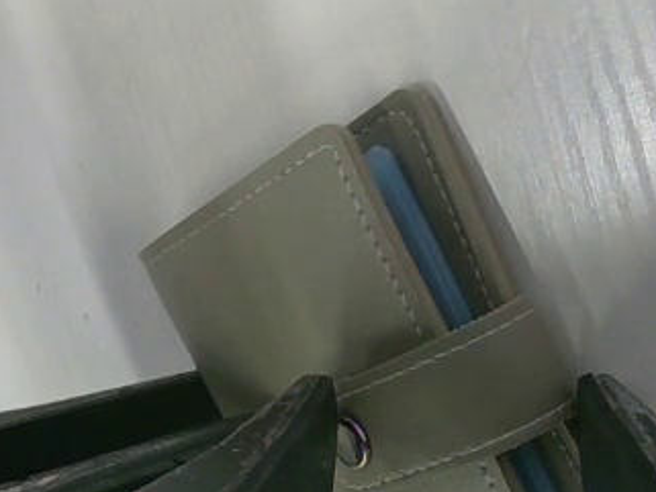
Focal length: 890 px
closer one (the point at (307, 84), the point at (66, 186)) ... The point at (307, 84).
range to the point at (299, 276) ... 16.3 cm.
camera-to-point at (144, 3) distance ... 19.7 cm.
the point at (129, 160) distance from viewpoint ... 21.5 cm.
